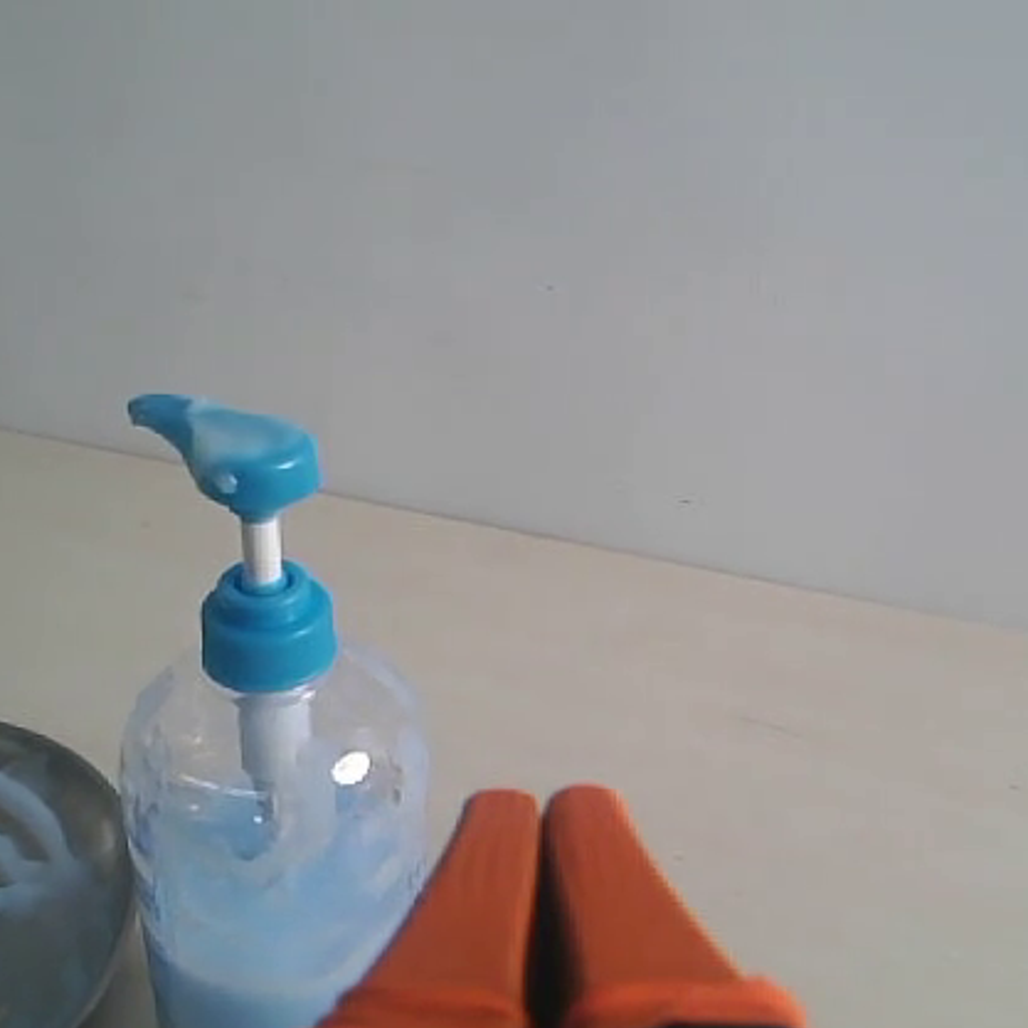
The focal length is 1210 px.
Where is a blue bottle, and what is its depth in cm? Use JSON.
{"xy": [269, 839], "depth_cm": 32.5}
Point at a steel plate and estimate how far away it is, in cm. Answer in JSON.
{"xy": [89, 851], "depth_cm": 52.9}
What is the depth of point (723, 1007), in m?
0.08
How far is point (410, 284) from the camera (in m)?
0.71
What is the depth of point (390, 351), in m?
0.73
